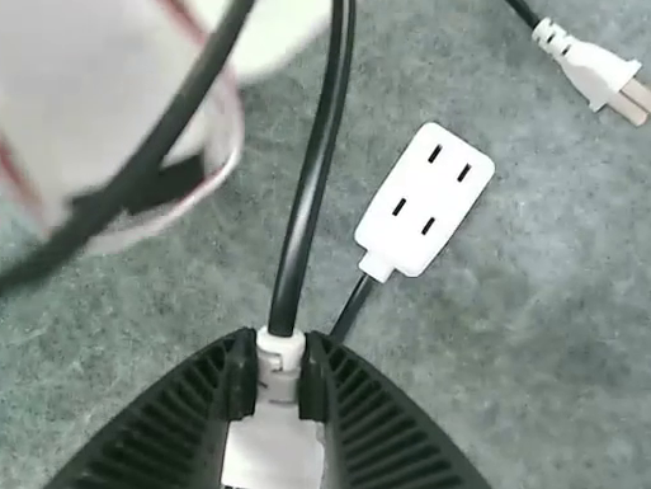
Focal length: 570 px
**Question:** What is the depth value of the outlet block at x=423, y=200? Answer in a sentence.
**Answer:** In this image, the depth of the outlet block at x=423, y=200 is roughly 20.0 cm.

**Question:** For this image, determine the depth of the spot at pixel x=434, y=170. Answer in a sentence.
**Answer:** Looking through the camera, the spot at pixel x=434, y=170 is about 19.9 cm away.

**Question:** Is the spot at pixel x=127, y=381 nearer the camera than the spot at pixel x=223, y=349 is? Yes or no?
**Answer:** no

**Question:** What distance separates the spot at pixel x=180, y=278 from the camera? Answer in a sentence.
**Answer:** Relative to the camera, the spot at pixel x=180, y=278 sits at a depth of 21.5 cm.

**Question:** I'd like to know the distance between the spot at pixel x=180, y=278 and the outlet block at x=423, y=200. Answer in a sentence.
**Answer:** The real-world distance between the spot at pixel x=180, y=278 and the outlet block at x=423, y=200 is approximately 9.4 cm.

